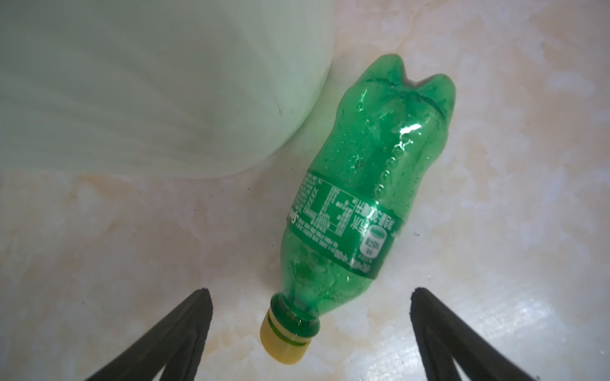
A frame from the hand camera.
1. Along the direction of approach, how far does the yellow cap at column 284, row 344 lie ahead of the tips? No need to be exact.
6 millimeters
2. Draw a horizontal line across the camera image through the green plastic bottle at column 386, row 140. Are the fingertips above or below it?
below
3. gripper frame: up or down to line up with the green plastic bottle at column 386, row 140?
up
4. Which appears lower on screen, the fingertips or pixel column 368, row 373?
pixel column 368, row 373
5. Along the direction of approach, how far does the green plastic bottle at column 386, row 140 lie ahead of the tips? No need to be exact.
40 millimeters
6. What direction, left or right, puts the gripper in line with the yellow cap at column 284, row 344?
left
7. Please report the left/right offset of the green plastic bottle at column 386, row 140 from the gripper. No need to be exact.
right: 39 millimeters
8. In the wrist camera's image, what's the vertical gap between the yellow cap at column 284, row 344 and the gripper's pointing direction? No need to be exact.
down: 39 millimeters
